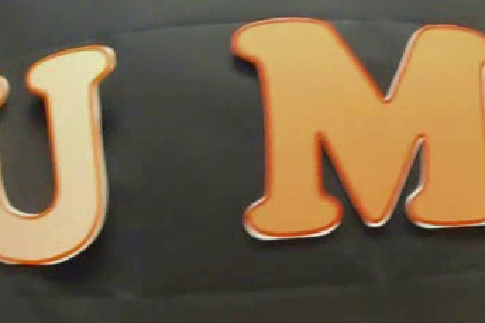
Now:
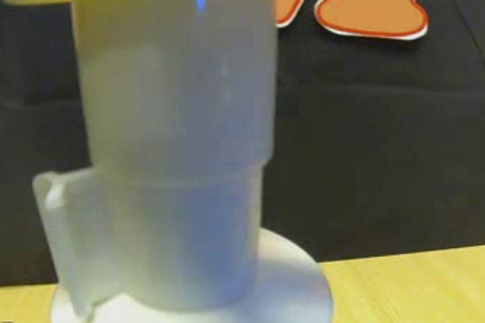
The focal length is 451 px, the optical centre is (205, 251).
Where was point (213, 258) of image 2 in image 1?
moved
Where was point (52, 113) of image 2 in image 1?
[167, 307]
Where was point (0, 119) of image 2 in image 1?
[119, 305]
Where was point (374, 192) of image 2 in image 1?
out of view
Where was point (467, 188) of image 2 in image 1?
out of view
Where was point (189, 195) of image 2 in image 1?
moved
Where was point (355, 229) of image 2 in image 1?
out of view
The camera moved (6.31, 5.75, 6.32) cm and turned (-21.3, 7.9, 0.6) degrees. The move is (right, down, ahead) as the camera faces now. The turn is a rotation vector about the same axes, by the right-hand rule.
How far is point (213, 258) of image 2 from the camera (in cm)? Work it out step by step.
Same point in image 1: it moved, so can't triangulate
Depth ≈ 7.1 cm
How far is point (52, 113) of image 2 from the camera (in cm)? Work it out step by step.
Same point in image 1: (167, 307)
Lens distortion: too large to triangulate
Depth ≈ 53.7 cm
